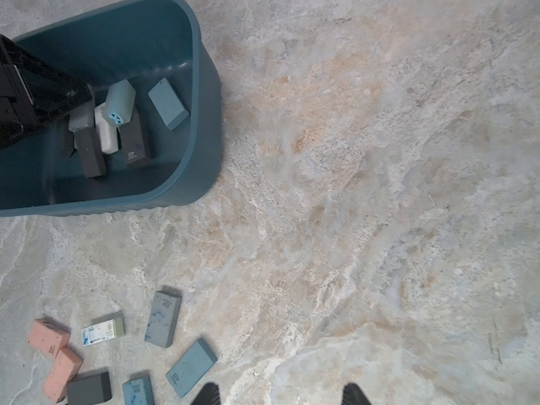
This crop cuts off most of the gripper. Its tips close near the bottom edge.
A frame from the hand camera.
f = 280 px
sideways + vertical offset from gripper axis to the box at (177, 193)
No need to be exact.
left 86 mm, up 18 mm
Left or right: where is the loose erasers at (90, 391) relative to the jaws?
left
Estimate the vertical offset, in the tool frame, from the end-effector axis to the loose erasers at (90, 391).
down 157 mm
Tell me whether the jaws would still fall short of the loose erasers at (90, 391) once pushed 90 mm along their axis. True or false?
true
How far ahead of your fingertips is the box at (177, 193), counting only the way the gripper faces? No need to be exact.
153 mm
